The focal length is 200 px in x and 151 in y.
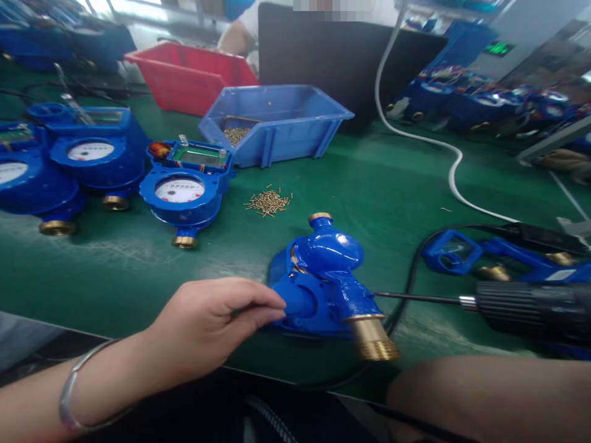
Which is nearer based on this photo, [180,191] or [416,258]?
[180,191]

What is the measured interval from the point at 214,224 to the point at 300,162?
0.926 ft

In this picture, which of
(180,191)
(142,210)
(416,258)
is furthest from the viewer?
(416,258)

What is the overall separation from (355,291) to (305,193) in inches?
10.35

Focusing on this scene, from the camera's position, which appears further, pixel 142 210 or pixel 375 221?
pixel 375 221

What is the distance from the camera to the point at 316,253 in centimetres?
21.9

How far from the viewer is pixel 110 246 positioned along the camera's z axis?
0.252 metres

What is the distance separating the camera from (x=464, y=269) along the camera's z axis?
0.347 meters

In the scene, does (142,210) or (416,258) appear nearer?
(142,210)

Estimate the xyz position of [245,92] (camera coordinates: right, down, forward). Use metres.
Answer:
(-0.097, -0.330, 0.366)

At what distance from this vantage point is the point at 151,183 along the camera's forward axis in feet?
0.684

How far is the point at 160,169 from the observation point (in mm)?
224

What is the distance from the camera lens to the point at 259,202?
34.9 centimetres

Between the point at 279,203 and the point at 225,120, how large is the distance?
0.868 ft

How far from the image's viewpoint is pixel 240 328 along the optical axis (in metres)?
0.129

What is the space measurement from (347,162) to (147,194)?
45.1 cm

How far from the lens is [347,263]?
22.1cm

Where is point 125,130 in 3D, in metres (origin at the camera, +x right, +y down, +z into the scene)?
(-0.241, -0.174, 0.253)

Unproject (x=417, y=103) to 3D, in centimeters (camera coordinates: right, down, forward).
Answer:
(36.8, -47.9, 64.3)

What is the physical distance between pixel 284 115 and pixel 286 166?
0.165 meters

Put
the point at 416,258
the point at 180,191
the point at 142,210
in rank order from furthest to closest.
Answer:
the point at 416,258 → the point at 142,210 → the point at 180,191

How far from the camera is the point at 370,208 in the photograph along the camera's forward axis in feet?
1.334

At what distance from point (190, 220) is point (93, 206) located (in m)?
0.170
